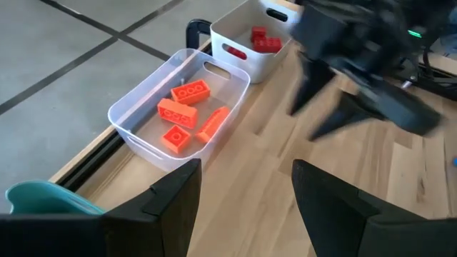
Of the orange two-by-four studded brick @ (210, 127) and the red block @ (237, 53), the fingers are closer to the orange two-by-four studded brick.
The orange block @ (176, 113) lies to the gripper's left.
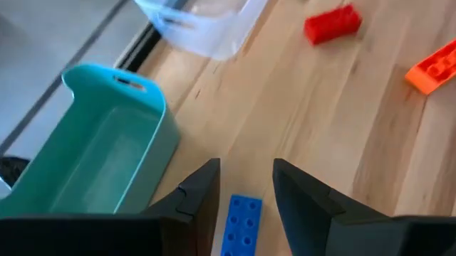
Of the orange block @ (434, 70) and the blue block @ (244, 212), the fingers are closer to the blue block.
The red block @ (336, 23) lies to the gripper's right.
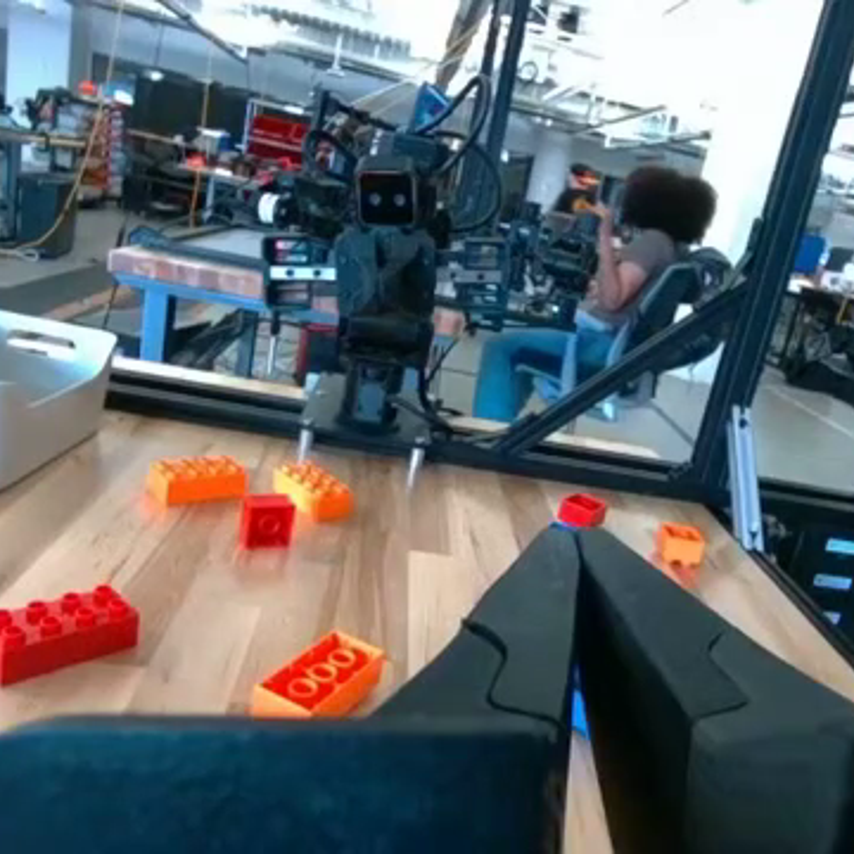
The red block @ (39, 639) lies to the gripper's left.
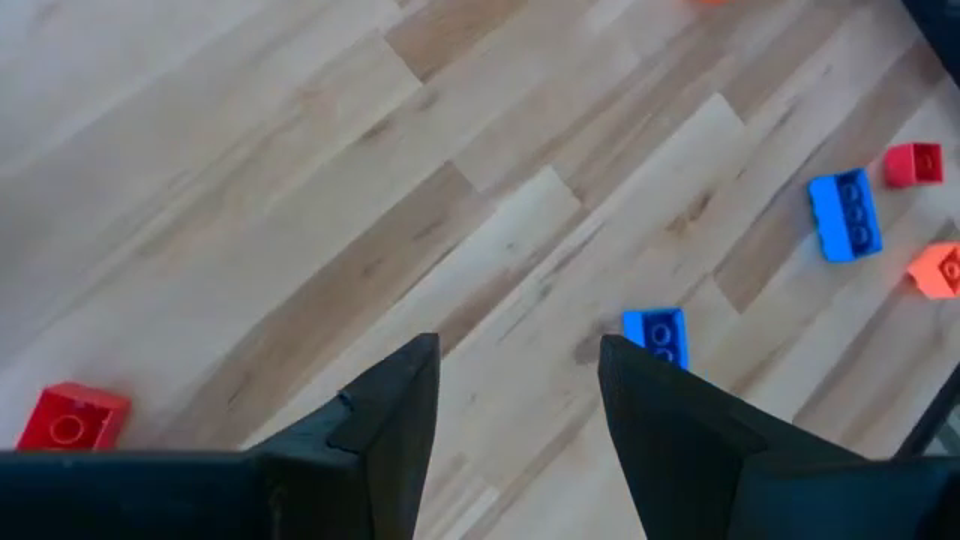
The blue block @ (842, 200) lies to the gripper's right.
